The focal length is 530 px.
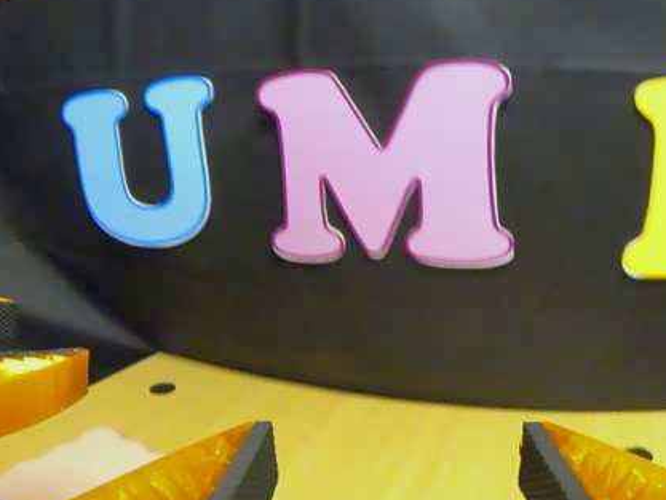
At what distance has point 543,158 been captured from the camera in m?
0.602

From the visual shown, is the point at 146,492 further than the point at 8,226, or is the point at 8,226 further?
the point at 8,226

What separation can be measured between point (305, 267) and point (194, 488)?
2.193 ft

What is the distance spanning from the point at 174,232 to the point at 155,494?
770mm

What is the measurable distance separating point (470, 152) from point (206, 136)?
404mm

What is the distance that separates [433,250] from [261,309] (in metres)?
0.328

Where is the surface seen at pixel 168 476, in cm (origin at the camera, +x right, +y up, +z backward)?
(-4.5, -6.9, -11.9)

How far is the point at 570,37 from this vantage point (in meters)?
0.543

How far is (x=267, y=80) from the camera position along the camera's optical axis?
0.698 metres

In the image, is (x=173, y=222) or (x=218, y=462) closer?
(x=218, y=462)

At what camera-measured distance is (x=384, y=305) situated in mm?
762

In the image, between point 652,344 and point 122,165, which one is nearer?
point 652,344

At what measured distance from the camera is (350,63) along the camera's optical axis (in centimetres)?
64.9

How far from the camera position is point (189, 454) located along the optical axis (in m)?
0.133

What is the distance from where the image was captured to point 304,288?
2.630 feet

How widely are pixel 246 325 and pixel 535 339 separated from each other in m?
0.488

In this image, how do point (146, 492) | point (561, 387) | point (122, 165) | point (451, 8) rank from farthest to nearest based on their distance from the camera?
point (122, 165) > point (561, 387) > point (451, 8) > point (146, 492)

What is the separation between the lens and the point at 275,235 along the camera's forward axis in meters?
0.778

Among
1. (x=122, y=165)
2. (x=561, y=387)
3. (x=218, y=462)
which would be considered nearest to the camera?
(x=218, y=462)

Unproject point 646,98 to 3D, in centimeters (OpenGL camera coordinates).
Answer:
(39.5, 21.3, -53.0)

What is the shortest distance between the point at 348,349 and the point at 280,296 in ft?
0.489

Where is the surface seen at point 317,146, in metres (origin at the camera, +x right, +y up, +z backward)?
(-0.024, 0.164, -0.701)

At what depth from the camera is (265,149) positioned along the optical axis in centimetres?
73.4
